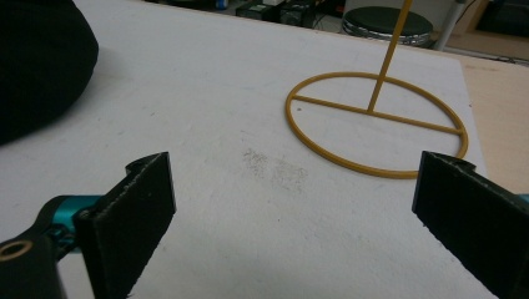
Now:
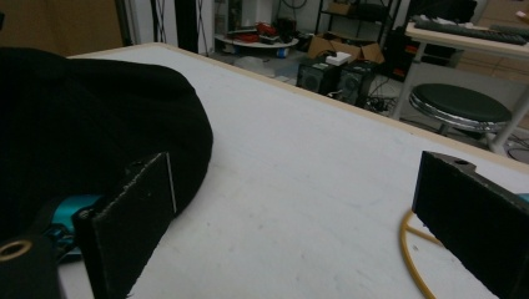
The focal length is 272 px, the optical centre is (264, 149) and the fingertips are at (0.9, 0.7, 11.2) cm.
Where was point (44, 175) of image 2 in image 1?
out of view
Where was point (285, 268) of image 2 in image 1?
[172, 138]
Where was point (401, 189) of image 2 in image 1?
[296, 73]
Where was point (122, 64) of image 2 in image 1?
out of view
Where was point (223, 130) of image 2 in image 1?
[125, 49]
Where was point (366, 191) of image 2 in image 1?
[262, 77]
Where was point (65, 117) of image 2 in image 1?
out of view
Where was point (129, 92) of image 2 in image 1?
out of view
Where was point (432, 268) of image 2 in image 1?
[310, 120]
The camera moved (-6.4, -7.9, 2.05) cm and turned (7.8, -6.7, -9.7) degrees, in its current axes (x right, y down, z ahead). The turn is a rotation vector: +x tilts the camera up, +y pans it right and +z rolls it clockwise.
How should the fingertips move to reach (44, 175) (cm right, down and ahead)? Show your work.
In image 1: out of view, so can't triangulate
Estimated depth ≈ 18.1 cm
Right of the camera ≈ -14.8 cm
Down from the camera ≈ 1.8 cm
From the fingertips = (right, down, depth) − fingertips = (-14.8, 1.8, 18.1) − (0.9, 0.7, 11.2) = (-15.7, 1.1, 6.9) cm
Is that point where the fingertips would close? no
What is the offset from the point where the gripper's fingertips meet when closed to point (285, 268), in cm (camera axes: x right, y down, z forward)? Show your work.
In image 1: (172, 138)
Lens distortion: small
Without the rotation = (172, 138) rotated by (-7.8, 6.7, 9.7) degrees = (206, 162)
Disparity in y = 162 − 268 = -106 px
Pixels from centre = 162 − 149 = 13 px
Depth = (focal length × move down − pixels from centre × move ahead) ÷ disparity = (272 × (-7.9) − 13 × 2.05) ÷ (-106) = (-2148.8 − 26.65) ÷ (-106) = -2175.45 ÷ (-106) = 20.5 cm
Right of the camera = (x − centre x) × depth ÷ focal length = (285 − 264) × 20.5 ÷ 272 = 1.6 cm
Down from the camera = (y − centre y) × depth ÷ focal length = (268 − 149) × 20.5 ÷ 272 = 9.0 cm
From the fingertips = (right, down, depth) − fingertips = (1.6, 9.0, 20.5) − (0.9, 0.7, 11.2) = (0.7, 8.3, 9.3) cm
Is that point where the fingertips would close? no
